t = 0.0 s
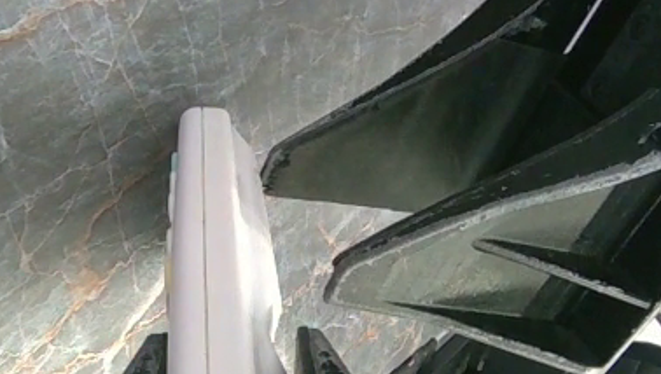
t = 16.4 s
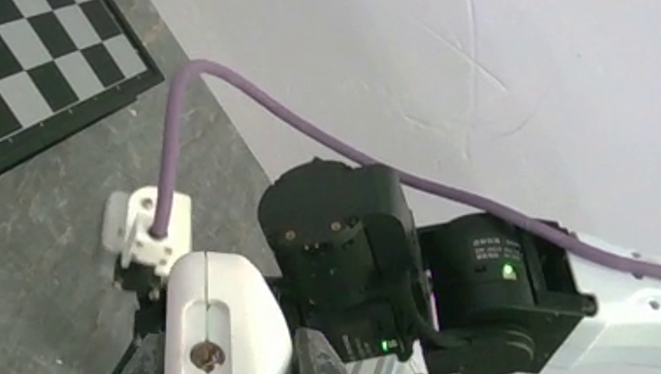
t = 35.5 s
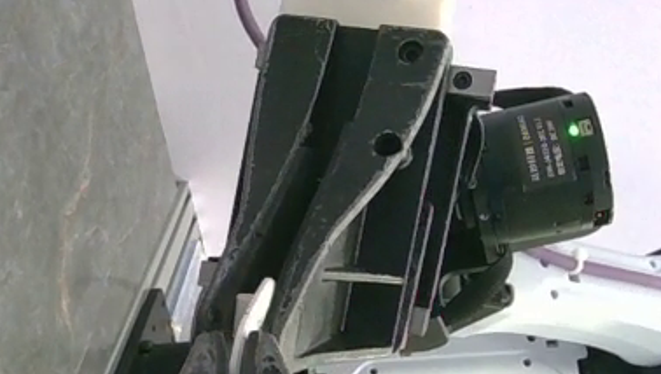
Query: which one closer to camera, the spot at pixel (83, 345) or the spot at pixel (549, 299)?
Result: the spot at pixel (549, 299)
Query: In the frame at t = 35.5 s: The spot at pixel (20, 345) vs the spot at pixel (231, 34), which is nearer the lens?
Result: the spot at pixel (20, 345)
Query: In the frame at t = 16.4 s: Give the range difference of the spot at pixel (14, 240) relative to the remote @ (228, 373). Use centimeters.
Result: 37.7 cm
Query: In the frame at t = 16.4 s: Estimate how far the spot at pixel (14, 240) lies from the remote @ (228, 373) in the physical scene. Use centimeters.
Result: 42.5 cm
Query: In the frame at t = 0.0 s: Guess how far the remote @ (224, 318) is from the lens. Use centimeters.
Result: 12.0 cm
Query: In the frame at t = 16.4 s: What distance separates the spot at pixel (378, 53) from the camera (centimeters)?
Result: 79.3 cm
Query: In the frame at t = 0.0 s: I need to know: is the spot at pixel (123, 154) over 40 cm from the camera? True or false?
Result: false
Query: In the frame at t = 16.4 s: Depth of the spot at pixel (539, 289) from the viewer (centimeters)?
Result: 39.2 cm
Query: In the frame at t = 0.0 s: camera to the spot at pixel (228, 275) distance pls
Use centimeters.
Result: 13.1 cm
